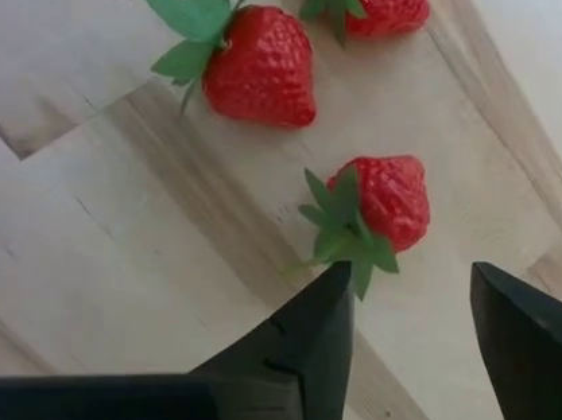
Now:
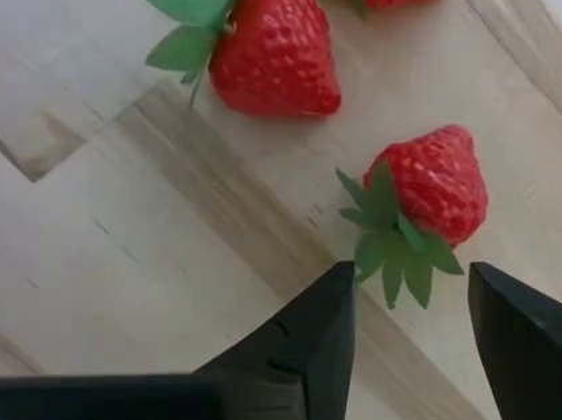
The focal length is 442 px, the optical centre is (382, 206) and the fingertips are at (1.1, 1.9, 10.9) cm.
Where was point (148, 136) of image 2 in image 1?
[136, 127]
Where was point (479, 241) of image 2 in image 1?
[420, 249]
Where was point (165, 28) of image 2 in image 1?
[167, 39]
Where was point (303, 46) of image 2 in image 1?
[290, 69]
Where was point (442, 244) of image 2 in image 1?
[387, 247]
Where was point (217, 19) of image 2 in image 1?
[216, 36]
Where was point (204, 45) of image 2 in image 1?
[202, 57]
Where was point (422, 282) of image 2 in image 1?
[365, 278]
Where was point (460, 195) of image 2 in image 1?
[411, 207]
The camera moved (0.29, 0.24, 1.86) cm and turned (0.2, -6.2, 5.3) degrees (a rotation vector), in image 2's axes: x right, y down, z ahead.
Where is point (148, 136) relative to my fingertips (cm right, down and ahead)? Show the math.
In image 1: (136, 127)
Lens distortion: small
Corrected for the turn = (136, 127) rotated by (-0.2, 6.2, -5.3) degrees = (190, 152)
Disparity in x = 190 - 148 = 42 px
Pixels from centre = 190 - 382 = -192 px
Depth = (focal length * move right - pixels from centre * move ahead) / disparity = (442 * 0.29 - (-192) * 1.86) / 42 = (128.18 - (-357.12)) / 42 = 485.3 / 42 = 11.6 cm
Right of the camera = (x - centre x) * depth / focal length = (148 - 382) * 11.6 / 442 = -6.1 cm
Down from the camera = (y - centre y) * depth / focal length = (136 - 206) * 11.6 / 442 = -1.8 cm
From the fingertips = (right, down, depth) - fingertips = (-6.1, -1.8, 11.6) - (1.1, 1.9, 10.9) = (-7.2, -3.7, 0.7) cm
Would the fingertips close on that exact spot? no
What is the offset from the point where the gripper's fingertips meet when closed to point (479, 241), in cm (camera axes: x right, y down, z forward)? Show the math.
In image 1: (420, 249)
Lens distortion: small
Corrected for the turn = (420, 249) rotated by (-0.2, 6.2, -5.3) degrees = (473, 245)
Disparity in x = 473 - 479 = -6 px, too small to triangulate
Depth: about 13.9 cm
Right of the camera = (x - centre x) * depth / focal length = (479 - 382) * 13.9 / 442 = 3.1 cm
Down from the camera = (y - centre y) * depth / focal length = (241 - 206) * 13.9 / 442 = 1.1 cm
From the fingertips = (right, down, depth) - fingertips = (3.1, 1.1, 13.9) - (1.1, 1.9, 10.9) = (2.0, -0.8, 3.0) cm
Would the fingertips close on that exact spot? no
